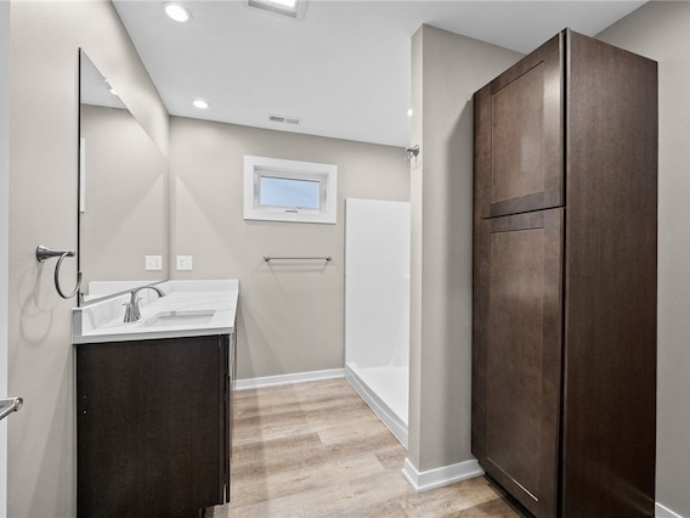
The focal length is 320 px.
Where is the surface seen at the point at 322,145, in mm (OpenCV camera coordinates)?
(-210, -1085, 3023)

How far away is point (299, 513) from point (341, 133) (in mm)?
2780

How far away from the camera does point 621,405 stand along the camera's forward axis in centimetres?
126

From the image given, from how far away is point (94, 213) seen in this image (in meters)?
1.38

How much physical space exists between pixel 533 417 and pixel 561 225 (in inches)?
31.1

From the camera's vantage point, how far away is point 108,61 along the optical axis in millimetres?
1474

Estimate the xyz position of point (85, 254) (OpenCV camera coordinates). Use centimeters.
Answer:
(-105, -2, 130)

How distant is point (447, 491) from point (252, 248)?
2228mm

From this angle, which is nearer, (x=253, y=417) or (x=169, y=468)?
(x=169, y=468)

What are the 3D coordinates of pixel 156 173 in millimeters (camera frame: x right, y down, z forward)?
(-1307, -595, 2226)

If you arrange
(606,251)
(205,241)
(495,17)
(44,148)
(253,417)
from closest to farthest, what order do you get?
1. (44,148)
2. (606,251)
3. (495,17)
4. (253,417)
5. (205,241)

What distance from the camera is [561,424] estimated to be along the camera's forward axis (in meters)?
1.19

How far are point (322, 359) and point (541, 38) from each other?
2.84m

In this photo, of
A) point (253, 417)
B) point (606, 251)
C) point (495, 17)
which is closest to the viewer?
point (606, 251)

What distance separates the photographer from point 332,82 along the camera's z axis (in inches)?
83.3

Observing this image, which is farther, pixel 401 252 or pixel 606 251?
pixel 401 252

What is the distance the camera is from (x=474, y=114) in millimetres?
1662

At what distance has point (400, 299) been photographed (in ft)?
10.3

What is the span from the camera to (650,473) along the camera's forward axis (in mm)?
1322

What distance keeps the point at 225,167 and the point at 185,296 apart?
1138mm

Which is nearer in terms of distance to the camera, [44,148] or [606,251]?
[44,148]

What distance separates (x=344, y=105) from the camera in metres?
2.42

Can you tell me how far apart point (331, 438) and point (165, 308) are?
132 cm
